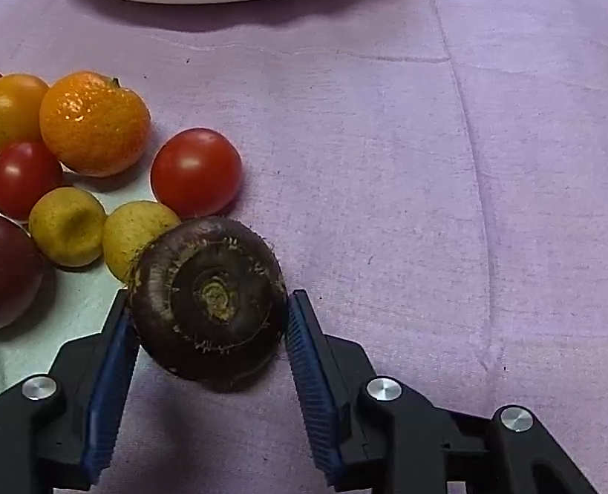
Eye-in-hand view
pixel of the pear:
Not found
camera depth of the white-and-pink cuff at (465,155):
No white-and-pink cuff visible
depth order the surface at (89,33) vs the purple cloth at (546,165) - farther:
The surface at (89,33)
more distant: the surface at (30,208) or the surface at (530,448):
The surface at (30,208)
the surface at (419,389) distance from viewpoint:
128 millimeters
